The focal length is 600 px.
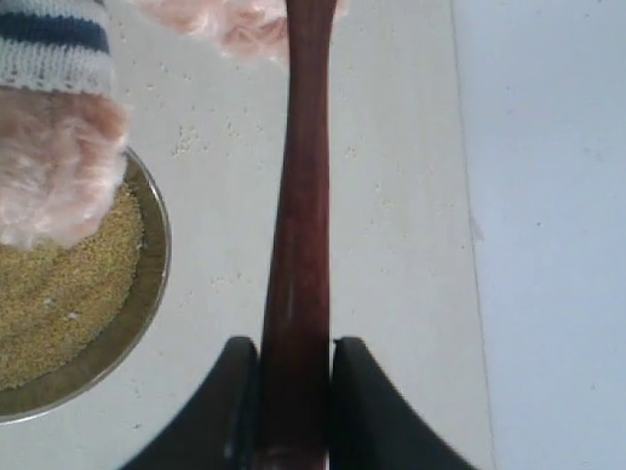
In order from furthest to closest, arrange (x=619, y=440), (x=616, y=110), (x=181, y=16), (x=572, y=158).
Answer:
(x=619, y=440) → (x=572, y=158) → (x=616, y=110) → (x=181, y=16)

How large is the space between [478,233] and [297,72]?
0.478 m

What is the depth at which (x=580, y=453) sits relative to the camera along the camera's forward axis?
0.561 m

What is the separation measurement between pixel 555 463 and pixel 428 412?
0.140 metres

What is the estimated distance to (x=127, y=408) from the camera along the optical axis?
36.2 centimetres

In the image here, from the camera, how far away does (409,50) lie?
0.488 m

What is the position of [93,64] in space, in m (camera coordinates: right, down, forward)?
(-0.066, -0.051, 0.177)

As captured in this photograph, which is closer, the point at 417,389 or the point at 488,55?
the point at 488,55

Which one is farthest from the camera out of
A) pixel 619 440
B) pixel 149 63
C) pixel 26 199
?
pixel 619 440

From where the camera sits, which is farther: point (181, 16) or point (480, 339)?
point (480, 339)

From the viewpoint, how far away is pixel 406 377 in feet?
1.751

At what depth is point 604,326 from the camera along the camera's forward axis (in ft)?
1.640

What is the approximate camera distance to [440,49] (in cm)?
51.3

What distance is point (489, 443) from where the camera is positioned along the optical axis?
0.634 m

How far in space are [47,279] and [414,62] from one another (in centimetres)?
33.8

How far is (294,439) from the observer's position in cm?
10.2

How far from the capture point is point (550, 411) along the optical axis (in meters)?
0.573

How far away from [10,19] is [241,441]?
5.52 inches

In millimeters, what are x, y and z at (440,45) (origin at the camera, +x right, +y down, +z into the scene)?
(109, -162, 512)

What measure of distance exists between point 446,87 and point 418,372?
0.254 meters

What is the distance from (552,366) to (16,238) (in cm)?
50.2

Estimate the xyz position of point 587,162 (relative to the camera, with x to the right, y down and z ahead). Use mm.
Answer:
(210, -55, 466)

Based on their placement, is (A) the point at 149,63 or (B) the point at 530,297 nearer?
(A) the point at 149,63
